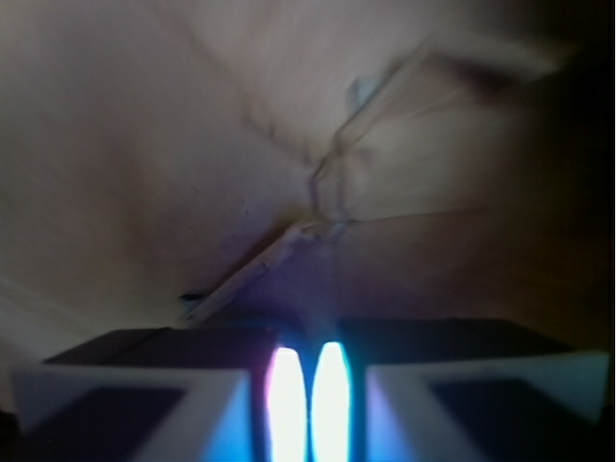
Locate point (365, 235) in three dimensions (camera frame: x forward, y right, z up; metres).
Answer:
(0.099, 0.022, 0.000)

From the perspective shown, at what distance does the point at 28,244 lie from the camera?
88 mm

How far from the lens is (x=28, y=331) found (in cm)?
9.6

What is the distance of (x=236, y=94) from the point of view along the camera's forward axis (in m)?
0.082

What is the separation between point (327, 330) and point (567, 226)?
0.086 meters

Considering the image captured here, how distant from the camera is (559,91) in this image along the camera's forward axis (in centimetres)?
8.3

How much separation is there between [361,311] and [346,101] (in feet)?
0.218

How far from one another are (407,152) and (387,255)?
0.032m

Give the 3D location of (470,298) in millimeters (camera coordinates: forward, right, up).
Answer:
(105, 60, -21)

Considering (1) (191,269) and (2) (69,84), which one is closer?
(2) (69,84)

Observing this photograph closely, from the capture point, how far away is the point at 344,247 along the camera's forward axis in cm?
10.0

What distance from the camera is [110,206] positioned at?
0.288 feet

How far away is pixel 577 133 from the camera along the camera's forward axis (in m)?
0.087

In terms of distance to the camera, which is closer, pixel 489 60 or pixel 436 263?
pixel 489 60

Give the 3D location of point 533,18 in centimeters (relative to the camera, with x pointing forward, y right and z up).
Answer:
(7.6, 6.5, 5.9)

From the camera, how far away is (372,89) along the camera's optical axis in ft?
0.274

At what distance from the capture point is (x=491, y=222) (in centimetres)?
9.8

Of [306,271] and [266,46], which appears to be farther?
[306,271]

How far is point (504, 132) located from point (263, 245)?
0.079 metres

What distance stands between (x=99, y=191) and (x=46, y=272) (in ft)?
0.105

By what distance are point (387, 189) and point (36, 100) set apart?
9.8cm
